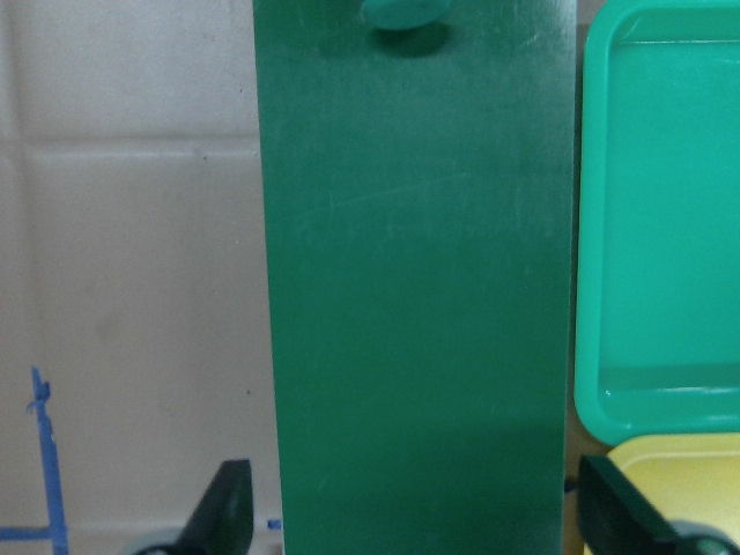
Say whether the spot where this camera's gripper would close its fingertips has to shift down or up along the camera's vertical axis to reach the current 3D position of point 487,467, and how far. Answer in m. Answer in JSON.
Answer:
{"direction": "down", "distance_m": 0.041}

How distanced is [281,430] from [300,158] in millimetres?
135

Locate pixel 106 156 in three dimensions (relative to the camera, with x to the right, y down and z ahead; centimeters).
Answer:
(-16.1, -7.0, 31.7)

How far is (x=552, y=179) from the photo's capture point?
0.838 ft

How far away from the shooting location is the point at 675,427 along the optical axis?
32.3cm

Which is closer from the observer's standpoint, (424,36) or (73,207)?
(424,36)

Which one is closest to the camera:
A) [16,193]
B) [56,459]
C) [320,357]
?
[320,357]

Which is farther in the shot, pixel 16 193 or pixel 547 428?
pixel 16 193

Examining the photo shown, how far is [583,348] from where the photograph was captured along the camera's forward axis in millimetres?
314

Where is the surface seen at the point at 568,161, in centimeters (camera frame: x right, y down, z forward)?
(9.1, -5.4, 25.4)

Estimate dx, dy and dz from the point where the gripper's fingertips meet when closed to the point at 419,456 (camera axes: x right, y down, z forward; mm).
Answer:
(11, 34, 115)

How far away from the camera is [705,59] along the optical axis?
0.32 m

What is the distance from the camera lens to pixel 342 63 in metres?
0.24

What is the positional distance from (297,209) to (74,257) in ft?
0.54

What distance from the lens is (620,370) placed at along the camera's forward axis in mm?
344

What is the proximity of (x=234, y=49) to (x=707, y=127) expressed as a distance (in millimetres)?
286

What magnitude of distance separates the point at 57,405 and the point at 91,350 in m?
0.04

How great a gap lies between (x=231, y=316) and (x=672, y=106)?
29.6cm

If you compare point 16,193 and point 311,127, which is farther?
point 16,193

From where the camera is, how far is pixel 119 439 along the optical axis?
1.123 feet

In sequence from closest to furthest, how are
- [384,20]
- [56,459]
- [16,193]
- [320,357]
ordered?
[384,20], [320,357], [16,193], [56,459]

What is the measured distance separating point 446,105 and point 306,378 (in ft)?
0.48

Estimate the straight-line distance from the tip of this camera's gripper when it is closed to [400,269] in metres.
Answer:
0.12

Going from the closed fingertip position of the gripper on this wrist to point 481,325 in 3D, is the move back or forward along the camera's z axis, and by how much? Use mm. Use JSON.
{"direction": "forward", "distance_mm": 106}

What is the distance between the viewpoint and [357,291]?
26.1cm

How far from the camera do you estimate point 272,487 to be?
350 millimetres

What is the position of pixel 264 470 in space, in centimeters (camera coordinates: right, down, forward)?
(-7.3, 12.8, 34.8)
